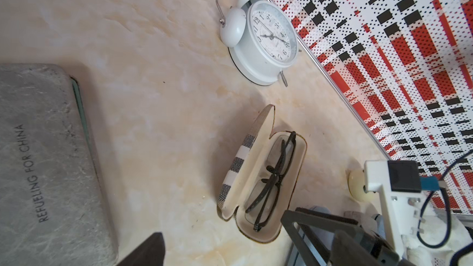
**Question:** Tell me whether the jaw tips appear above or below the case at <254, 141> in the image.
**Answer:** The jaw tips appear below the case at <254, 141> in the image.

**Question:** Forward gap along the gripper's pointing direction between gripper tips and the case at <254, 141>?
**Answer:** Close to 13.3cm.

